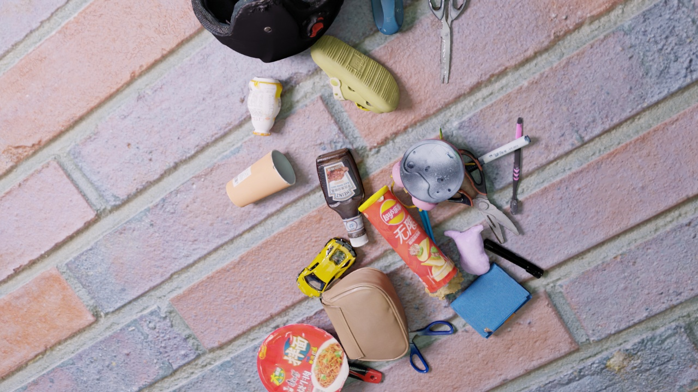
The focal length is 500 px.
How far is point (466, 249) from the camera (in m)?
0.972
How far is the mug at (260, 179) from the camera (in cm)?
98.6
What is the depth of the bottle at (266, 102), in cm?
95.0
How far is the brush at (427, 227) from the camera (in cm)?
99.9
